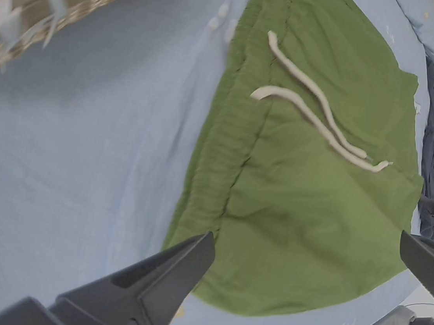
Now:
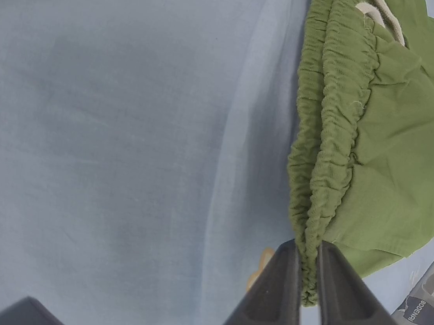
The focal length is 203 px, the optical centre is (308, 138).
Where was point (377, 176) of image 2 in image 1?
[242, 252]
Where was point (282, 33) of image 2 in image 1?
[173, 133]
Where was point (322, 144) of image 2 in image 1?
[183, 225]
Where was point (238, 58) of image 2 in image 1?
[133, 157]
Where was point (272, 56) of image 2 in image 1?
[162, 153]
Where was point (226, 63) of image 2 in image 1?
[125, 161]
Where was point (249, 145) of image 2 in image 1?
[138, 216]
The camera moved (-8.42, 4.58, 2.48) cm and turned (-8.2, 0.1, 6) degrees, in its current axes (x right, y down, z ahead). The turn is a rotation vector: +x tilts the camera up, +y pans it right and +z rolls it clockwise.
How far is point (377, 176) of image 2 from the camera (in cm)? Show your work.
Same point in image 1: (242, 252)
Lens distortion: too large to triangulate
Depth by eye ≈ 12.1 cm
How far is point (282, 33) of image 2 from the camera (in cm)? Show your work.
Same point in image 1: (173, 133)
Lens distortion: too large to triangulate
Depth by eye ≈ 10.4 cm
